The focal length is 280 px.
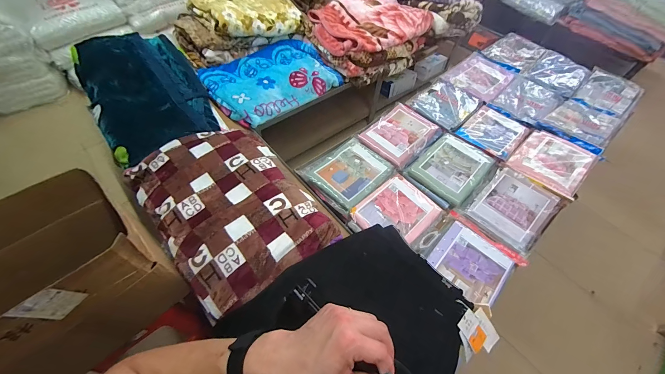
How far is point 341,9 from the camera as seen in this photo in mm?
1669

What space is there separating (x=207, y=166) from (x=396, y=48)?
4.210 feet

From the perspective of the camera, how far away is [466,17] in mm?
1843

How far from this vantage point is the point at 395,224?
3.618 feet

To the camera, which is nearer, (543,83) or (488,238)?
(488,238)

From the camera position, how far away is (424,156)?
1.324 metres

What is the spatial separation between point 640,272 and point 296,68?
220.6cm

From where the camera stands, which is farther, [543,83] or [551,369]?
[543,83]

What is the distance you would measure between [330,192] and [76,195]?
0.842 m

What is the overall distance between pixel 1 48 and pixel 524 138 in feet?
10.645

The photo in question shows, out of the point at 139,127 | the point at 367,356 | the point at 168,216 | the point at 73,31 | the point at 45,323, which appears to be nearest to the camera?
the point at 367,356

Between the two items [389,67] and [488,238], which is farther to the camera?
[389,67]

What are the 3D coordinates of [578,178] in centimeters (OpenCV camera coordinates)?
(111.3, -3.8, 126.7)

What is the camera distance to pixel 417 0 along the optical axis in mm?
1841

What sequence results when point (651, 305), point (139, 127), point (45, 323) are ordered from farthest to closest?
point (651, 305)
point (139, 127)
point (45, 323)

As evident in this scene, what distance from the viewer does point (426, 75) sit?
2.273 m

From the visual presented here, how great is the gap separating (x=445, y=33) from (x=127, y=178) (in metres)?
2.052

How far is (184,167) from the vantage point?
3.661 feet

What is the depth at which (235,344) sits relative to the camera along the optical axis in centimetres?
32.3

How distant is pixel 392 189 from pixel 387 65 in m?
0.941

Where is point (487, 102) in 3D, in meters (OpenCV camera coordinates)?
(0.874, -0.476, 1.579)

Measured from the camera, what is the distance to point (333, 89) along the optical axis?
1649 mm

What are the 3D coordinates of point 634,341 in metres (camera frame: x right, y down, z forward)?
(1.407, 0.720, 1.304)
